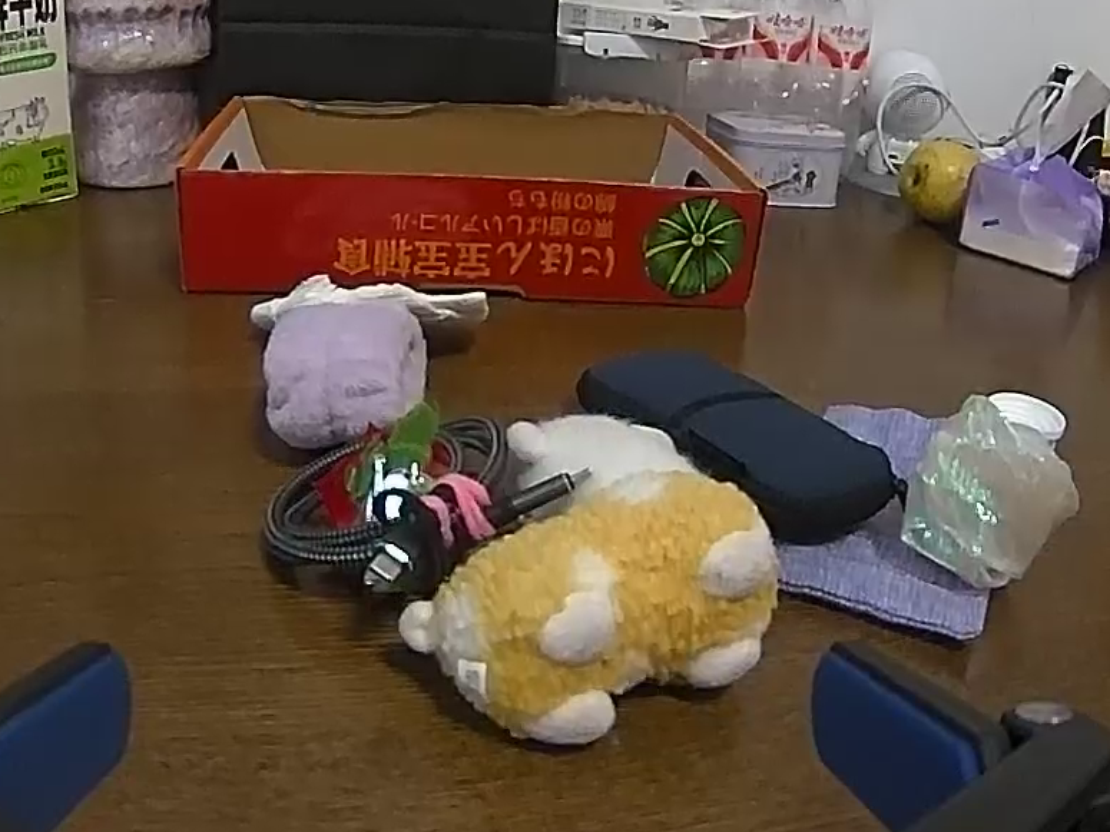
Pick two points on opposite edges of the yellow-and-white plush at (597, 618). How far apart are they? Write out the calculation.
Physical size ≈ 9.5 cm
Edges: (457, 688), (768, 534)
Size in the image = √((768 - 457)² + (688 - 534)²) = 347 px
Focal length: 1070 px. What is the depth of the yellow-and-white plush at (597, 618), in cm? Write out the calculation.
Depth = focal length × physical size / size in the image = 1070 × 9.5 / 347 = 29.3 cm
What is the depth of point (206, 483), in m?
0.406
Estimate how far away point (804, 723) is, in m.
0.297
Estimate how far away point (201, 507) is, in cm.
38.9
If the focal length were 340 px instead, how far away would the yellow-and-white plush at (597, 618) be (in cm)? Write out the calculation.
Depth = focal length × physical size / size in the image = 340 × 9.5 / 347 = 9.3 cm
